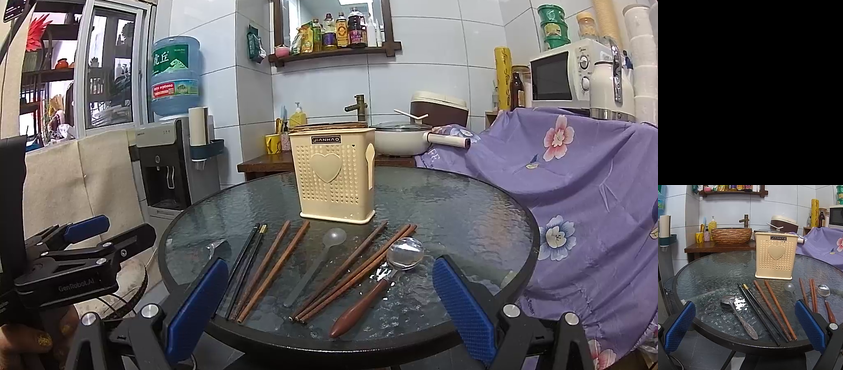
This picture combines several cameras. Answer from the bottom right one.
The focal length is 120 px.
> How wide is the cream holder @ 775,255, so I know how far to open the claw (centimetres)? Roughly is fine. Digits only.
13
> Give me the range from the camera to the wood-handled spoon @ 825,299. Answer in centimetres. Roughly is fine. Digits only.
29
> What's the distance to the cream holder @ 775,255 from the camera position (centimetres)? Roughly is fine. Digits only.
40
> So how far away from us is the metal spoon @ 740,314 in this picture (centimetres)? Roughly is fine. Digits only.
25
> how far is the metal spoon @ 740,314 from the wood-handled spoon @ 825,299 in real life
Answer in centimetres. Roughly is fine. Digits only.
25
